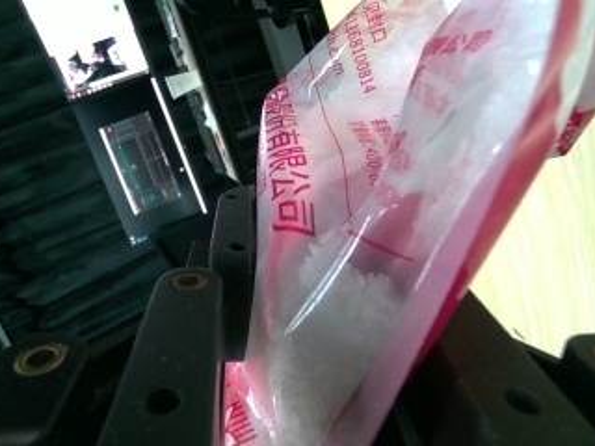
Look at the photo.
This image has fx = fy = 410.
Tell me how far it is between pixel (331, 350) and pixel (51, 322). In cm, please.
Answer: Estimated: 251.0 cm.
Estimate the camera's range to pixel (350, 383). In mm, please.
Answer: The depth is 68 mm.
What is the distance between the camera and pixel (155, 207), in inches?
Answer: About 69.1 in from the camera.
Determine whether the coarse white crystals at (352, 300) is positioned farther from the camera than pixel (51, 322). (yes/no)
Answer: No.
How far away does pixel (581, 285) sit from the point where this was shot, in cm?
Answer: Its depth is about 30.7 cm.
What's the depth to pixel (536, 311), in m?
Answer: It's 0.363 m away.
